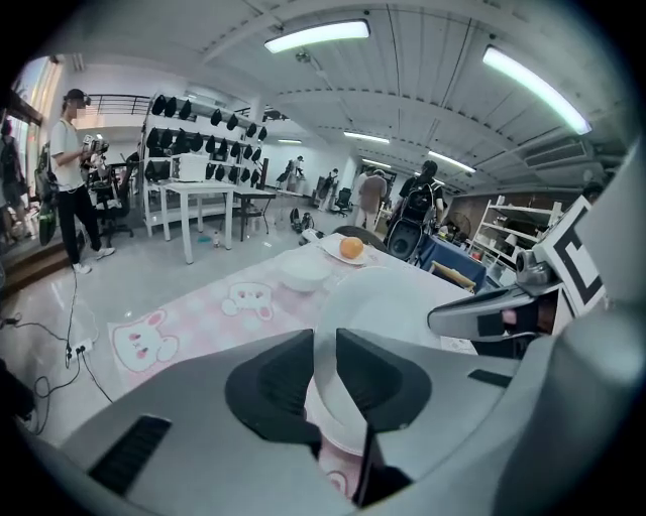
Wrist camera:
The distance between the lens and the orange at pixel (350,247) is 43.3 centimetres.
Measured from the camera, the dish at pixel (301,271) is 25.2 centimetres away.
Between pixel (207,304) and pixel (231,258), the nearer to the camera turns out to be pixel (207,304).
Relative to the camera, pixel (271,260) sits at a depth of 32.8 centimetres.
